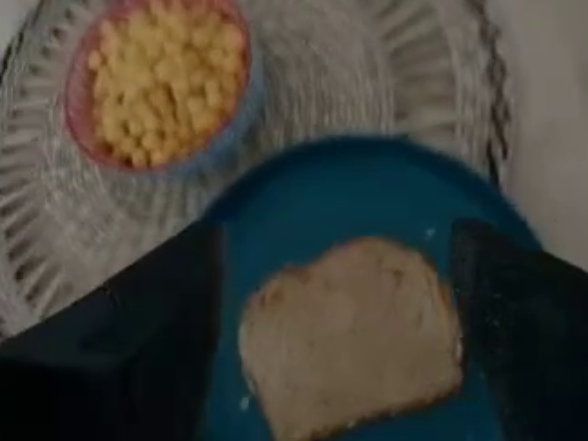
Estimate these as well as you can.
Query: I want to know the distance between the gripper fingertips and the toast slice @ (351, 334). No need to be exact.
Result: 0.20 m
